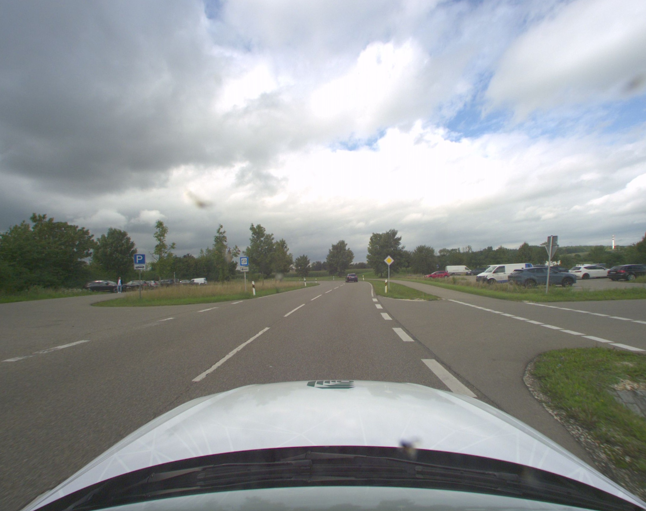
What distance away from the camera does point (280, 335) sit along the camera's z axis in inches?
268

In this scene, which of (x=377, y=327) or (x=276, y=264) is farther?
(x=276, y=264)

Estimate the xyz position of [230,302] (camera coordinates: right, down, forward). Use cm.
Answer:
(-481, 244, 1482)

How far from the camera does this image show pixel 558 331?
6.91m

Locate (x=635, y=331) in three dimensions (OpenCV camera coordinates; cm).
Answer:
(748, 180, 666)

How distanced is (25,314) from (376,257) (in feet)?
192

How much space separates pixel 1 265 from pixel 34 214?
45.6 ft

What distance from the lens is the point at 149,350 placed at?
5570 millimetres

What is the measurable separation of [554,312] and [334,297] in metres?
10.8

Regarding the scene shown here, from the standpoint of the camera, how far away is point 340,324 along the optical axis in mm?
8223

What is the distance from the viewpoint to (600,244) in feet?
190

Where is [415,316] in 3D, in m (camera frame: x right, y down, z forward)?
(3.21, 2.08, 9.73)

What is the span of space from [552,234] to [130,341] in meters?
18.6

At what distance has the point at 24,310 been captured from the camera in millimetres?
14615

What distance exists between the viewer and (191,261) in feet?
236

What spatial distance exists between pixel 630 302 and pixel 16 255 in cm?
4836

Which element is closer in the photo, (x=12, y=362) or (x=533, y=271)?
(x=12, y=362)

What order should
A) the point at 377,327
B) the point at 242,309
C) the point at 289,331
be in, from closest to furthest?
the point at 289,331 < the point at 377,327 < the point at 242,309

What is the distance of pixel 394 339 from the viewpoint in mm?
6437

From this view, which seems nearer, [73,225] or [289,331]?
[289,331]

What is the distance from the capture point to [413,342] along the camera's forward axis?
6109 millimetres

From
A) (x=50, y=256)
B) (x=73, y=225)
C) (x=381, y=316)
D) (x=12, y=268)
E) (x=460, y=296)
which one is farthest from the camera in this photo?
(x=73, y=225)

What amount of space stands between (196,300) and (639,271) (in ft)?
113
